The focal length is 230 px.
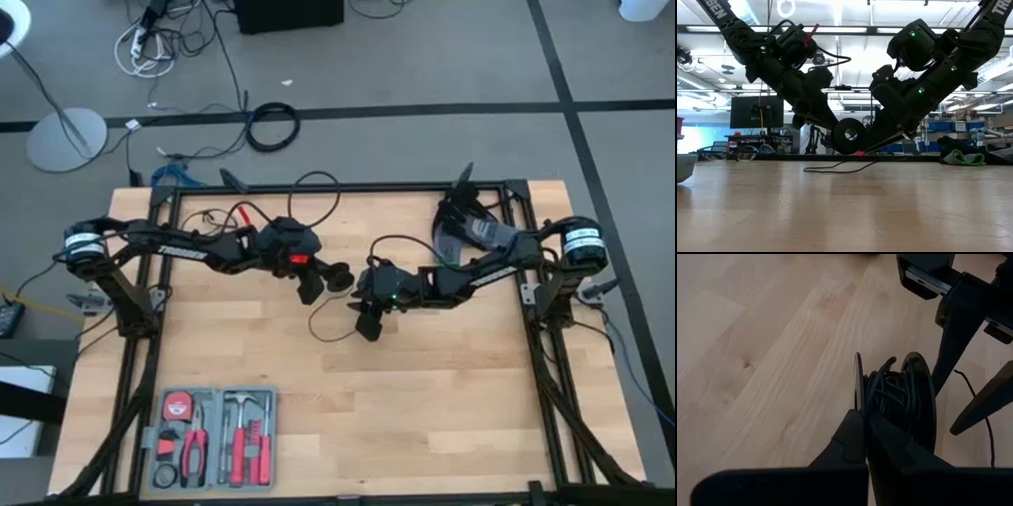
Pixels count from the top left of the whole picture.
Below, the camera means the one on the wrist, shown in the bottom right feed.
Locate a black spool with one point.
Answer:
(900, 397)

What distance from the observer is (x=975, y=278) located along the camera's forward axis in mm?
154

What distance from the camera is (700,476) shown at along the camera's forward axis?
0.484 feet

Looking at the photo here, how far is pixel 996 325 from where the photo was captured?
0.520 feet

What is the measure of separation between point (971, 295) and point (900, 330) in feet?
0.362

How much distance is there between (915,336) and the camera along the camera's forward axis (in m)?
0.261

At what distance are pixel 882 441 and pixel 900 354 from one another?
0.591ft

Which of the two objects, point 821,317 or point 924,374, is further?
point 821,317

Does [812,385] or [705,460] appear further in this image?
[812,385]

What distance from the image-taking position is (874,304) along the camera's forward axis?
270mm

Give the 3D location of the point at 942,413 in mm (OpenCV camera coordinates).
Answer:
(95, 32, 219)

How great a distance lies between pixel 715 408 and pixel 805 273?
0.183 m

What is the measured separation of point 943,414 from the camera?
0.718 feet

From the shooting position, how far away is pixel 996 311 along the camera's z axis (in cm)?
15.1

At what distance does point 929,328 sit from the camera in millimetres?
273

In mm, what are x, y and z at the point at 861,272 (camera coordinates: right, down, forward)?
(21, -140, 294)

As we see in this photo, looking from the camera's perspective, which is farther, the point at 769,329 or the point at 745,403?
the point at 769,329

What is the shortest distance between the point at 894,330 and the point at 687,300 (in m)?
0.209
